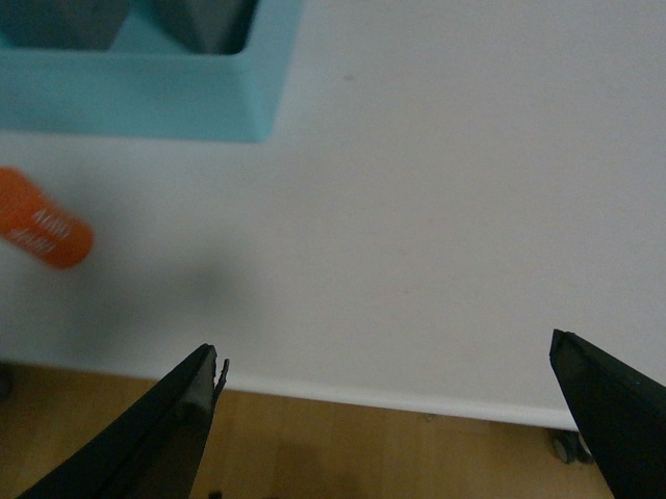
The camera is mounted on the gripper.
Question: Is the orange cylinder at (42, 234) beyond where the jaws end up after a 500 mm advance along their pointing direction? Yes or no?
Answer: no

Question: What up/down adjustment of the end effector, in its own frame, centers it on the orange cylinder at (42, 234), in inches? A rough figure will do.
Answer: down 3 in

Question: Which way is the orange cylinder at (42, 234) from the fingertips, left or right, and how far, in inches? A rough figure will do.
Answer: left 9 in

